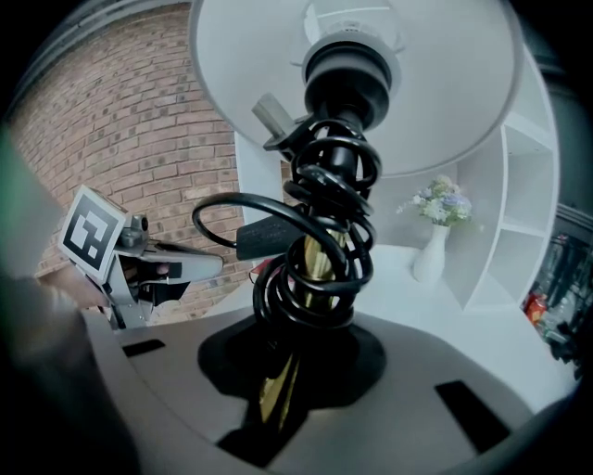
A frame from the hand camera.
How far apart are the point at (x=231, y=134) and the point at (x=288, y=200) in real space, point to point, in millimeters? Answer in JSON.
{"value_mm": 434}
does the camera sit more than 1000 mm from the point at (x=214, y=150)
Answer in JSON.
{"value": false}
what's the real distance the point at (x=180, y=156) to the point at (x=214, y=150)
I need it in millimeters. Answer in JSON.
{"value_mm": 155}
Estimate the distance between the camera and the point at (x=288, y=200). I need it in millimeters. Answer in JSON.
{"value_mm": 747}
How far are the point at (x=270, y=179) and the point at (x=205, y=224) from each other, in millimeters? Answer in JSON.
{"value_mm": 373}
Given the point at (x=231, y=134) and the point at (x=180, y=156), return the one farther from the camera. Answer in JSON.
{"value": "point at (x=231, y=134)"}
Where along the depth axis is the point at (x=205, y=224), counting from the camera, in millimeters? Answer in JSON.
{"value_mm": 587}
Distance of the point at (x=270, y=179) from the lens, in millimeters? Answer in JSON.
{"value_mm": 520}
